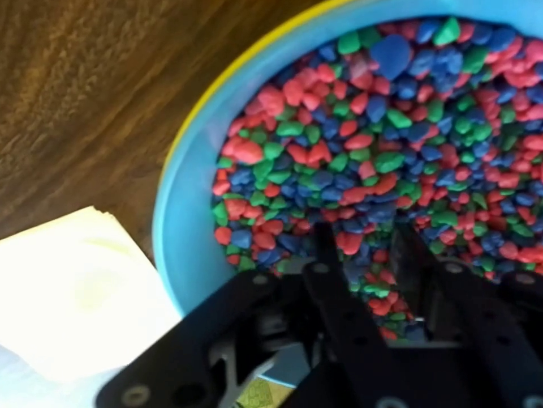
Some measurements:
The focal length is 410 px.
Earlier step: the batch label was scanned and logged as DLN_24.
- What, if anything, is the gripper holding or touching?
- Possibly the coloured pebbles; unclear
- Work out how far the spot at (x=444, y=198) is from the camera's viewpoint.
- ~16.5 cm
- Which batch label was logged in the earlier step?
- The logged batch label was DLN_24.
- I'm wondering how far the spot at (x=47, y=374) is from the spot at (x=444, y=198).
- ~29.8 cm
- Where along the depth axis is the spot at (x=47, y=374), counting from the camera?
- ~30.5 cm
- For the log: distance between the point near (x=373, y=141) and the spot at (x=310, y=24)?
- ~5.7 cm
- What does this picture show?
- A black gripper is over a light blue container of red, green and blue pebbles on a dark wooden surface, with a pale, brightly lit object beside it.
